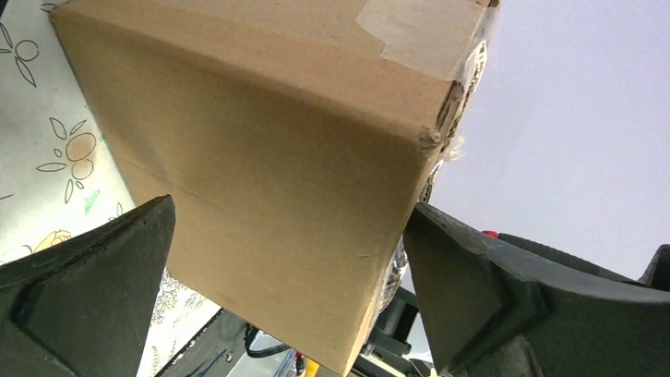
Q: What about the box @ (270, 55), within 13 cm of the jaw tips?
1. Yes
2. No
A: 1
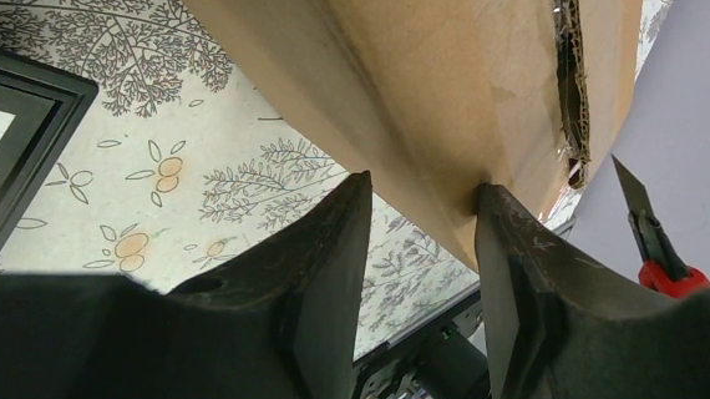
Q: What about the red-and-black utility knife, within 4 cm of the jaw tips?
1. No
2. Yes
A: 1
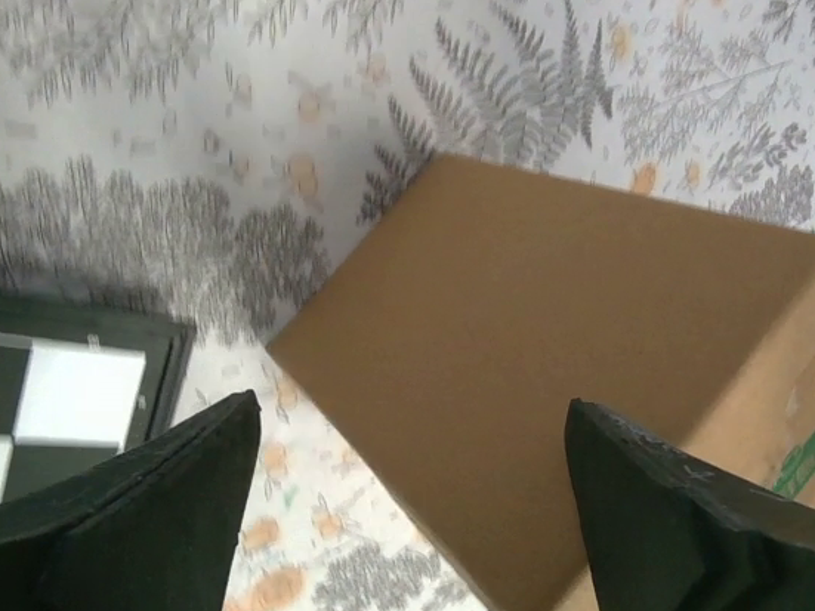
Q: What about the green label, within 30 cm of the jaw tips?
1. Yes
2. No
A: 1
